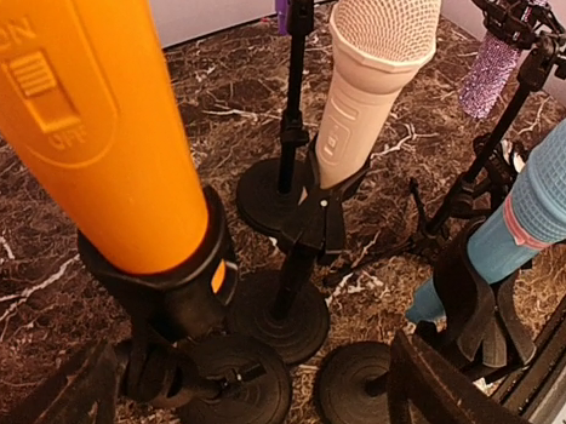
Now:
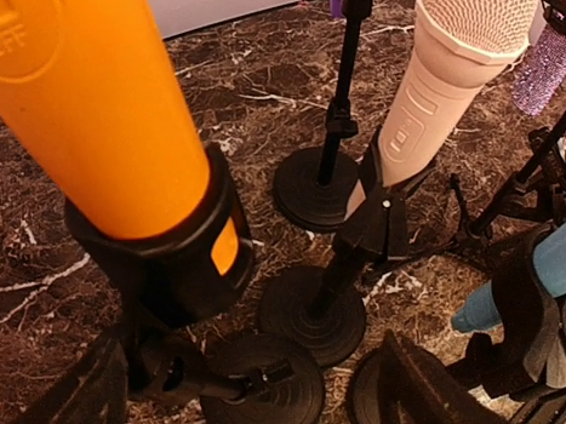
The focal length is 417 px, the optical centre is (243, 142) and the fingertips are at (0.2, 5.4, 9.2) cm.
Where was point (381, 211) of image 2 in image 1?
[318, 210]
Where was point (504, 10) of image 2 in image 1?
[402, 23]
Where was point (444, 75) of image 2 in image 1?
[359, 84]
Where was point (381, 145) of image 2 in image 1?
[317, 151]
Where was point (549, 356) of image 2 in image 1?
[485, 337]
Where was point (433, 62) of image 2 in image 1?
[348, 73]
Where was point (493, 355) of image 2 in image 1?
[436, 340]
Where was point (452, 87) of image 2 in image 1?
[368, 95]
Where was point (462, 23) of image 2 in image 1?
[366, 37]
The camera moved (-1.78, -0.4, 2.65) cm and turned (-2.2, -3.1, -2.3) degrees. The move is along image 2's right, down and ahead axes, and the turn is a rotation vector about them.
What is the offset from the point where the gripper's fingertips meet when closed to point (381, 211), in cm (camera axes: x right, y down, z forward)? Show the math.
Match in image 1: (318, 210)
Lens distortion: too large to triangulate
Estimated depth ≈ 21.1 cm
Right of the camera ≈ 7.3 cm
Down from the camera ≈ 3.7 cm
From the fingertips = (right, down, depth) − fingertips = (7.3, 3.7, 21.1) − (0.2, 5.4, 9.2) = (7.1, -1.7, 11.9) cm
Between the fingers? no
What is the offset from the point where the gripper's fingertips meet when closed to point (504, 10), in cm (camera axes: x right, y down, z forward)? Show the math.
Match in image 1: (402, 23)
Lens distortion: too large to triangulate
Estimated depth ≈ 12.0 cm
Right of the camera ≈ 9.1 cm
Down from the camera ≈ -4.6 cm
From the fingertips = (right, down, depth) − fingertips = (9.1, -4.6, 12.0) − (0.2, 5.4, 9.2) = (8.9, -10.0, 2.8) cm
Between the fingers? no
